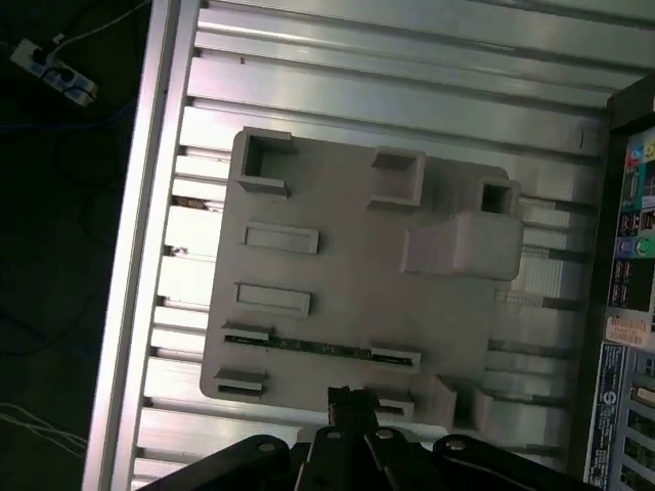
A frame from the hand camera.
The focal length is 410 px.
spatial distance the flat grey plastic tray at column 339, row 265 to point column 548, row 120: 8.1 inches
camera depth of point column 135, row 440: 12.4 inches
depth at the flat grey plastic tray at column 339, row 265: 12.2 inches
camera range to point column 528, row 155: 12.9 inches
